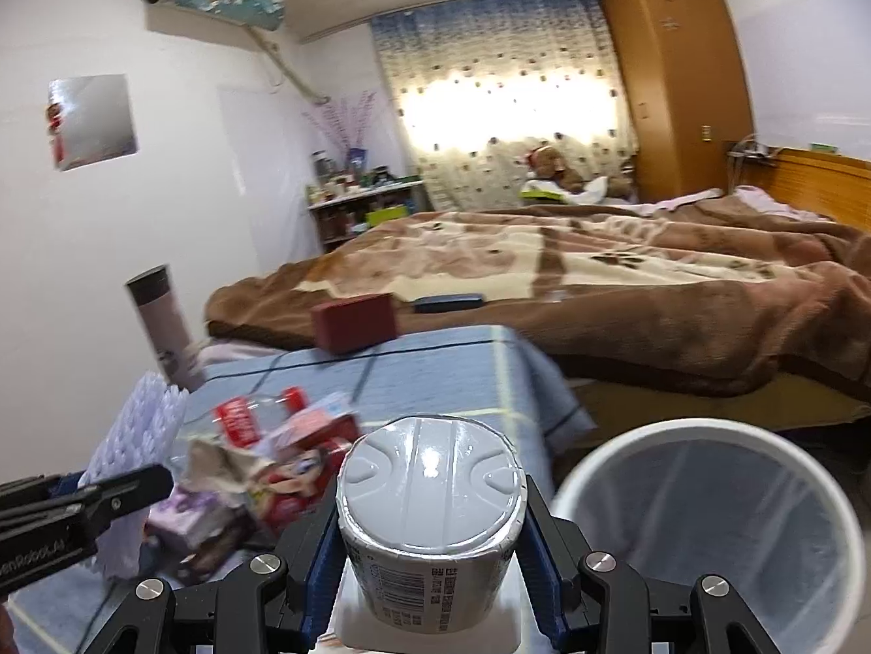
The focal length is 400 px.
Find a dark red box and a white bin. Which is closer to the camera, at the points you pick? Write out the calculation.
Dark red box: at (365, 320), depth ≈ 52.9 cm
White bin: at (684, 500), depth ≈ 29.4 cm
Comparison: 29.4 < 52.9
Closer: white bin
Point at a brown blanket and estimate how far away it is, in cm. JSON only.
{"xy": [710, 296], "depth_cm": 57.0}
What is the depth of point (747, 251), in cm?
72.5
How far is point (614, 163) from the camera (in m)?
2.091
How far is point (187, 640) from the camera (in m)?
0.060
